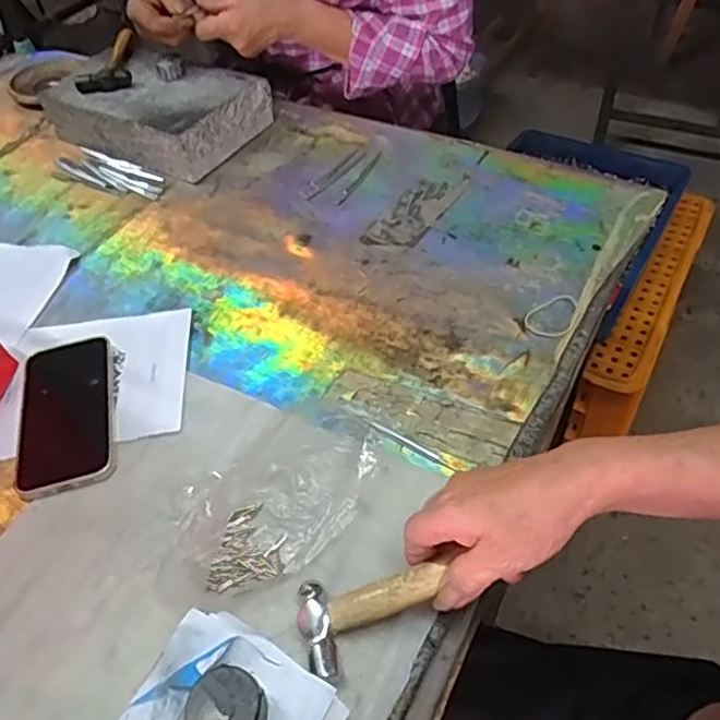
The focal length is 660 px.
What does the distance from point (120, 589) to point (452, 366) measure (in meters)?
0.298

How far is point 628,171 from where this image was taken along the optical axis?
103.0 cm

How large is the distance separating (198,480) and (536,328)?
303 millimetres

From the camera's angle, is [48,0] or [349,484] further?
[48,0]

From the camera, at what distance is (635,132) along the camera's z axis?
60.42 inches

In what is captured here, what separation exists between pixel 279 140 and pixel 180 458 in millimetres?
451

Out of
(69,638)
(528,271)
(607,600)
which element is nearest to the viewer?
(69,638)

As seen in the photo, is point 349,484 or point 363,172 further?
point 363,172

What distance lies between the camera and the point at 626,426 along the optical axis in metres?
0.899

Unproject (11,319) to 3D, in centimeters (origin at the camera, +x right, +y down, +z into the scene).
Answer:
(-32.1, -3.8, 60.6)

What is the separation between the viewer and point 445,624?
40.4cm

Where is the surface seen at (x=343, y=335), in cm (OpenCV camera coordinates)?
(-1.5, -2.1, 57.6)

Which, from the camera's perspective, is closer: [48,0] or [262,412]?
[262,412]

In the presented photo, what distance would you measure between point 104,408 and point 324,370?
0.181 meters

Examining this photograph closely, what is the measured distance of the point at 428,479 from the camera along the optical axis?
18.87 inches

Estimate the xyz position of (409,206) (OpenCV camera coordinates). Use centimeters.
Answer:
(5.2, -15.9, 68.5)

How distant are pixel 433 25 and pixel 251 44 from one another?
0.220 meters

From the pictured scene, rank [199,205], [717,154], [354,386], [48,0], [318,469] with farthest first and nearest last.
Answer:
1. [48,0]
2. [717,154]
3. [199,205]
4. [354,386]
5. [318,469]

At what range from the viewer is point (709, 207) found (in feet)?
3.435

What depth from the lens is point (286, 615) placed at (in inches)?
16.47

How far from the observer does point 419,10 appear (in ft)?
2.555

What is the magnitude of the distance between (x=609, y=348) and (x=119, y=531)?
68.7 centimetres

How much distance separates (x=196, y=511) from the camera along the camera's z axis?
46.6 cm
